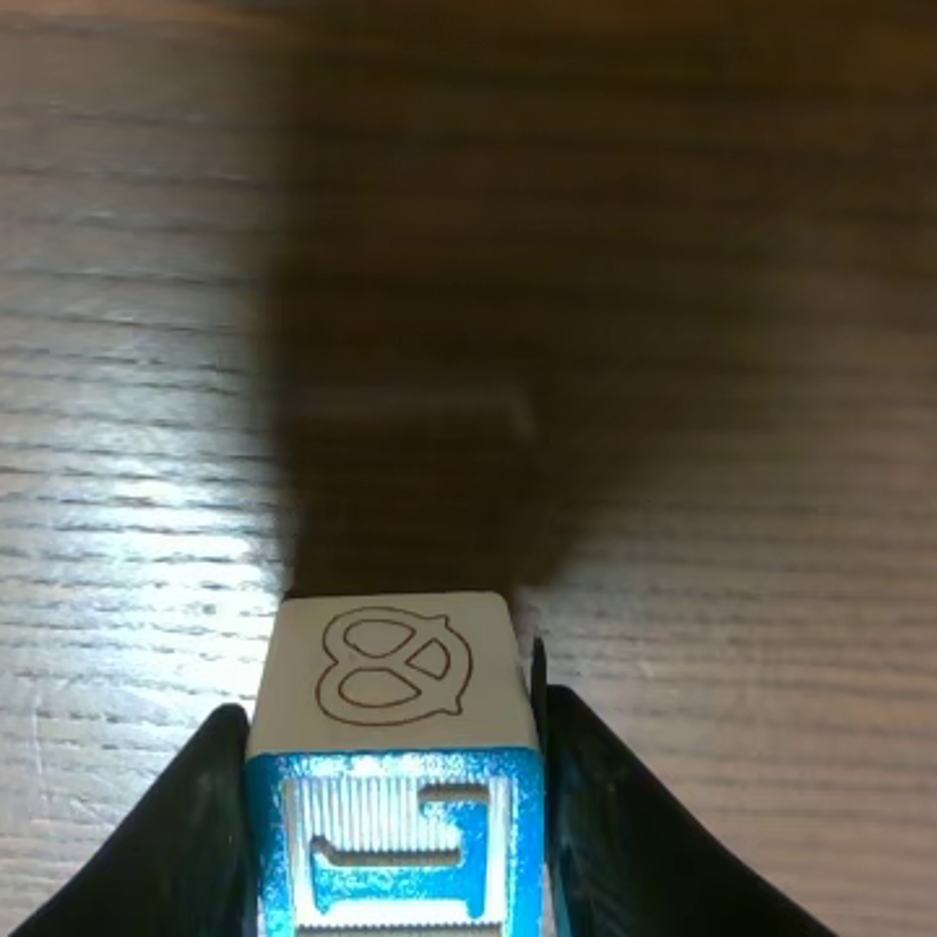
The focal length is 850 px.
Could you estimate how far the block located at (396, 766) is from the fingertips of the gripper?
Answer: 1.5 cm
